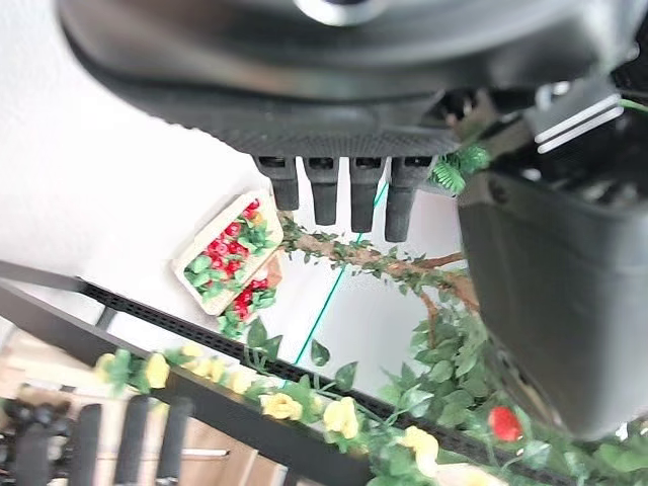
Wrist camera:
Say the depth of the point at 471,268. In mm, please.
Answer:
102 mm
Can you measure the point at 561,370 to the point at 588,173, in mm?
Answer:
56 mm
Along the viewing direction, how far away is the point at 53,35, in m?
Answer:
0.516 m
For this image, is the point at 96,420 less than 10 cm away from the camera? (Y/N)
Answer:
N
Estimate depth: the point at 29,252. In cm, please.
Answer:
59.1 cm
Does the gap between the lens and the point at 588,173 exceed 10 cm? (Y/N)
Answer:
N
